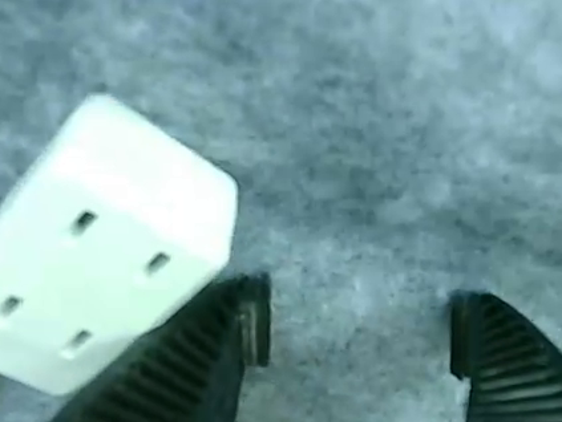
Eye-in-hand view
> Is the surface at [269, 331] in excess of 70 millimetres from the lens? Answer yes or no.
yes
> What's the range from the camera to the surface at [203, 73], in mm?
roughly 97 millimetres
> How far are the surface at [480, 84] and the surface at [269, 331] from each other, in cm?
roughly 6.1 centimetres
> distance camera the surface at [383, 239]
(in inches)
roughly 4.3 inches
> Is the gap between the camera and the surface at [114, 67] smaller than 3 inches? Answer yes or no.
no
